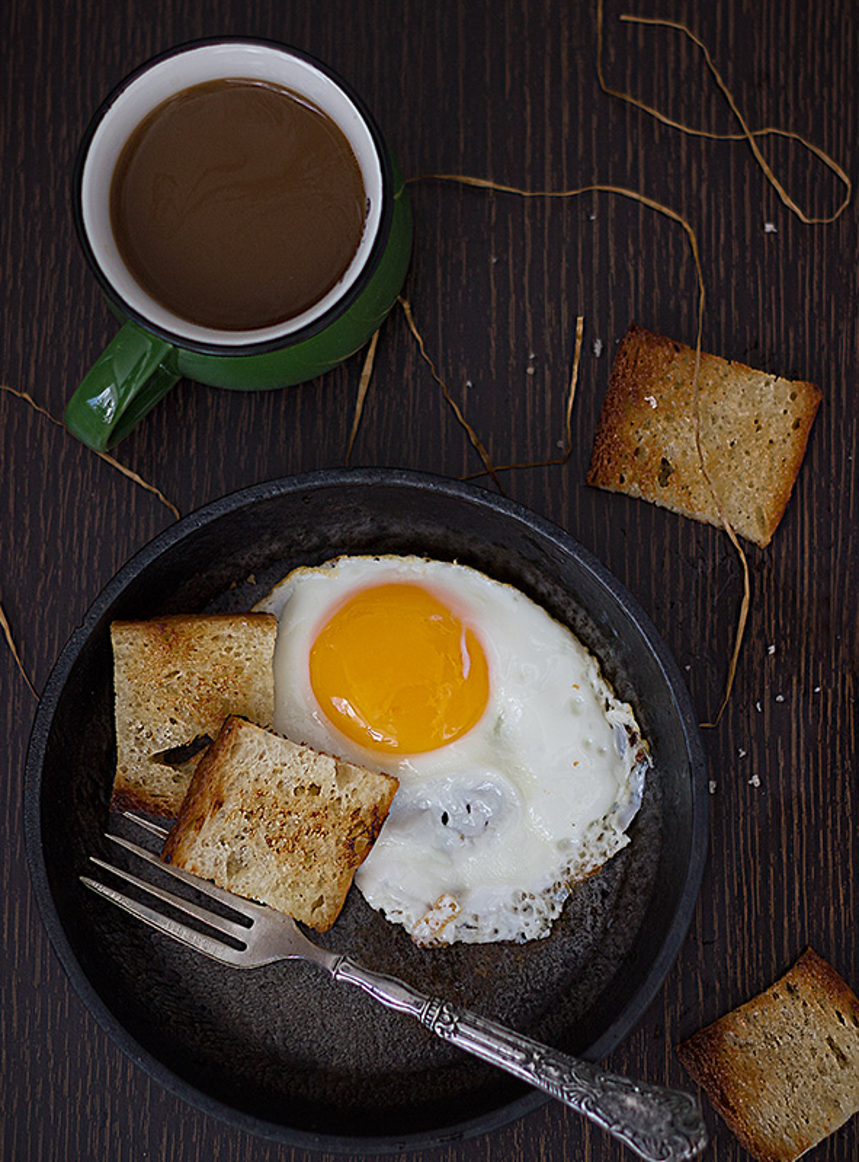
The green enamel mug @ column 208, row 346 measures 8.3 cm across.
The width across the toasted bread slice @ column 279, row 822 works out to 4.9 cm.
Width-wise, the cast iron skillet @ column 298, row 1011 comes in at 18.0 cm.
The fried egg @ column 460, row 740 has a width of 8.6 cm.
